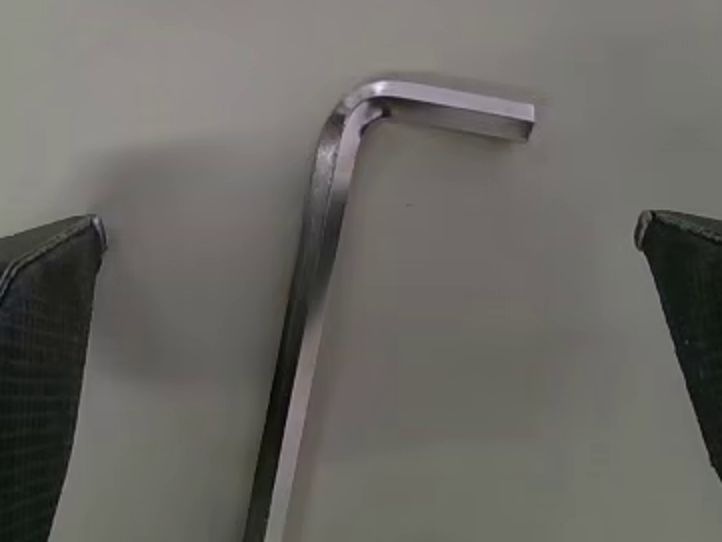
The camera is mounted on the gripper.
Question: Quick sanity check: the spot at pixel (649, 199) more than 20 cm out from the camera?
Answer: No.

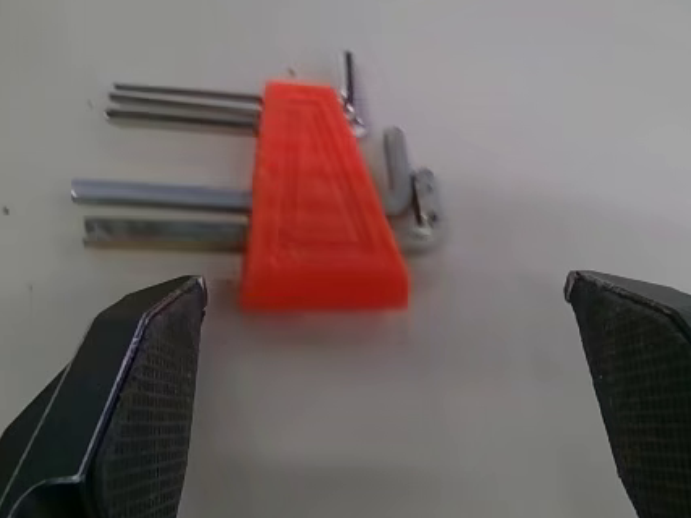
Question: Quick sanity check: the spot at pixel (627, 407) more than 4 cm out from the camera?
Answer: Yes.

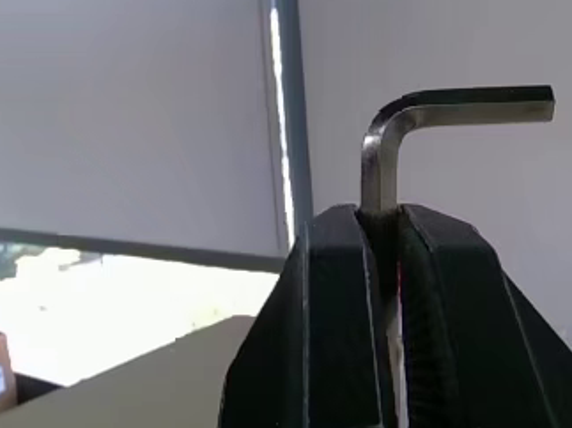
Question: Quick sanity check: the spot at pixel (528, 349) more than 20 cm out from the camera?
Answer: No.

